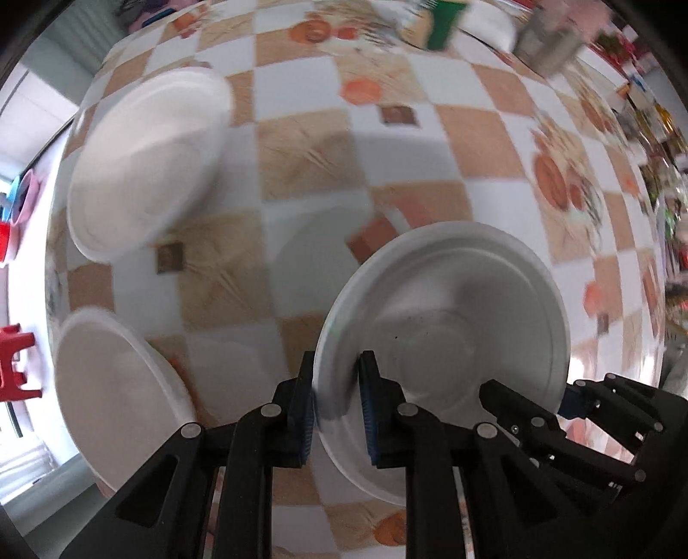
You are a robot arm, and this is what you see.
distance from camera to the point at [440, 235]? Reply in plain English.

The point at [440, 235] has a depth from the camera of 9.0 cm.

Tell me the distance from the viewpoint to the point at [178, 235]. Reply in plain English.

The range from the camera to the point at [178, 235] is 13.4 cm.

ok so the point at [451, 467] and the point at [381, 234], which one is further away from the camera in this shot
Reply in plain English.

Out of the point at [451, 467] and the point at [381, 234], the one further from the camera is the point at [381, 234].

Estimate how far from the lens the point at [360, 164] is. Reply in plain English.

The distance between the lens and the point at [360, 164] is 13.5 cm.

